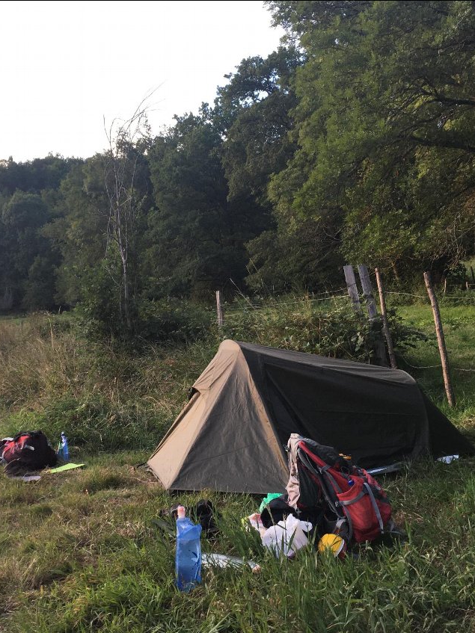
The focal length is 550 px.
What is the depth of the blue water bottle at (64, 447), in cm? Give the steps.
Edge pixels: (62, 431), (65, 462)
Real size ≈ 38.0 cm
Apparent size = √((65 − 62)² + (462 − 431)²) = 31 px
Depth = focal length × real size / apparent size = 550 × 38.0 / 31 = 674.2 cm
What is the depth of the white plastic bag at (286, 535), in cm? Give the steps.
Edge pixels: (268, 549), (310, 522)
Real size ≈ 30.5 cm
Apparent size = √((310 − 268)² + (549 − 522)²) = 50 px
Depth = focal length × real size / apparent size = 550 × 30.5 / 50 = 335.5 cm
